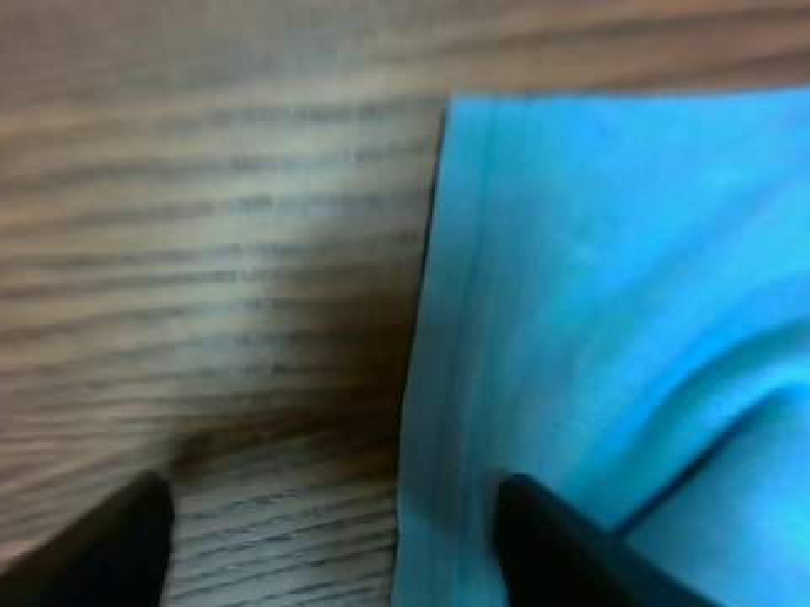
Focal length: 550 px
Teleop check — nudging the hand 2 inches forward, would it still be short of the light-blue fabric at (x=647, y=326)?
=> no
To aim the TCP right at the light-blue fabric, is that up or down in the image?
=> up
